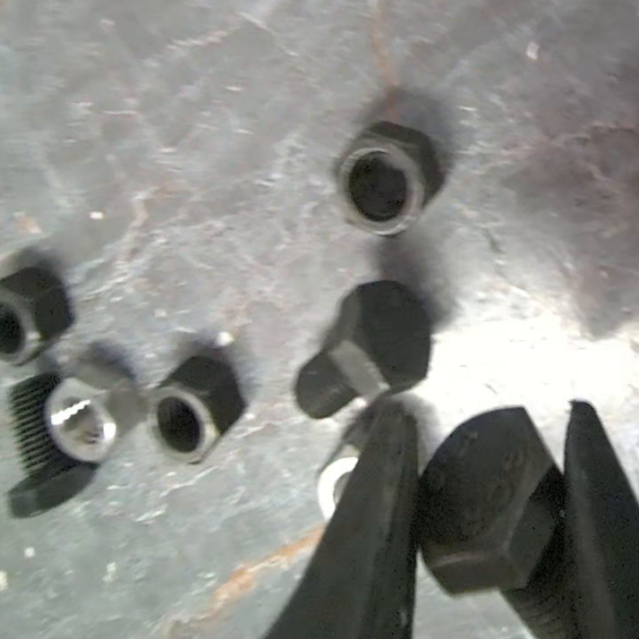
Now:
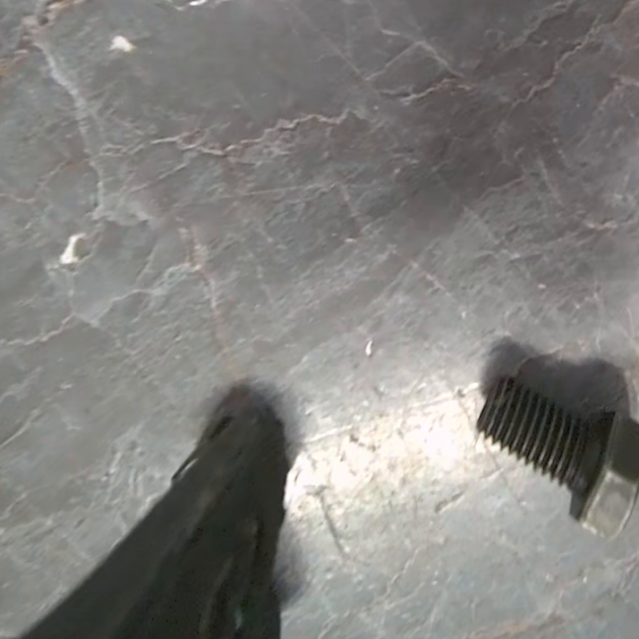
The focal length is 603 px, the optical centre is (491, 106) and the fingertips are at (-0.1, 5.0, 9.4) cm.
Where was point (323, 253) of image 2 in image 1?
out of view
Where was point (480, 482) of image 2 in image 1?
out of view
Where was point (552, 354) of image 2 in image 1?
out of view
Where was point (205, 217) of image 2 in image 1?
out of view
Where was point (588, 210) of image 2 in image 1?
out of view
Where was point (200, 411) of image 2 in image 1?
[357, 117]
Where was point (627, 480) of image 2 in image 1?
out of view
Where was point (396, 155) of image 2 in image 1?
out of view
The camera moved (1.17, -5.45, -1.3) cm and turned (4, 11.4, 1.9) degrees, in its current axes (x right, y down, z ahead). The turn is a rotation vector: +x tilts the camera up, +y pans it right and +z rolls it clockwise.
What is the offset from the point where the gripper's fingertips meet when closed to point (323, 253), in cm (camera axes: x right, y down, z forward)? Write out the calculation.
Same point in image 1: out of view, so can't triangulate
Depth: about 13.8 cm
Right of the camera: about -3.8 cm
Down from the camera: about 3.2 cm
Offset = (right, down, depth) - fingertips = (-3.8, 3.2, 13.8) - (-0.1, 5.0, 9.4) = (-3.7, -1.8, 4.4) cm
Between the fingers? no
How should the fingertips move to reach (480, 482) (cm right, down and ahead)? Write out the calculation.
Same point in image 1: out of view, so can't triangulate
Depth: about 14.2 cm
Right of the camera: about -0.3 cm
Down from the camera: about 8.3 cm
Offset = (right, down, depth) - fingertips = (-0.3, 8.3, 14.2) - (-0.1, 5.0, 9.4) = (-0.2, 3.3, 4.8) cm
Between the fingers? no
